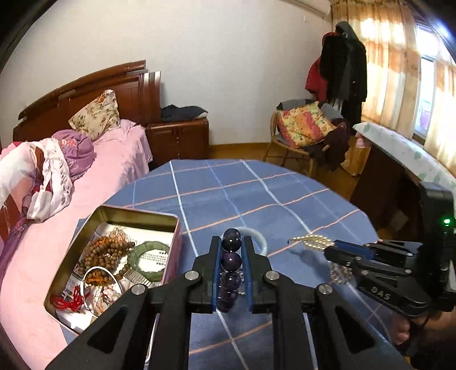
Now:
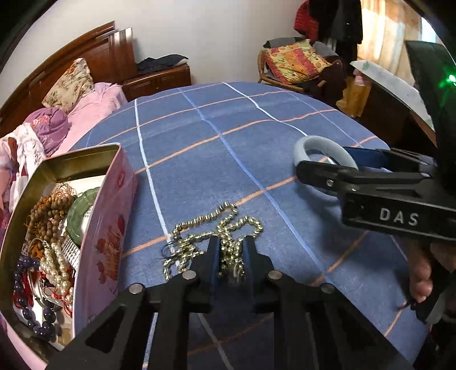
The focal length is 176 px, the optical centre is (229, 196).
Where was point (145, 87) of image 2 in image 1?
[166, 135]
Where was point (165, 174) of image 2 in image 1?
[202, 239]
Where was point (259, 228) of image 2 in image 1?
hidden
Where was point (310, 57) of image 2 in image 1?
[318, 121]
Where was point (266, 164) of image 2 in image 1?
[269, 239]
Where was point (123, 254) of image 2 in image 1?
hidden
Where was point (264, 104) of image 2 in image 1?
[272, 187]
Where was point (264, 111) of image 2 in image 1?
[271, 195]
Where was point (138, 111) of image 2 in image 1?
[176, 179]
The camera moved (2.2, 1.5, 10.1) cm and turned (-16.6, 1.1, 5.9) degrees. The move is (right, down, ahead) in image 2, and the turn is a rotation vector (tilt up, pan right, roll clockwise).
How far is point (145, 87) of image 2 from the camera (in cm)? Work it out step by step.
Same point in image 1: (166, 135)
Lens distortion: too large to triangulate
Estimated depth ≈ 102.4 cm
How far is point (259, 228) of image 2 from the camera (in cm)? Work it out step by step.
Same point in image 1: hidden, so can't triangulate
Estimated depth ≈ 13.3 cm
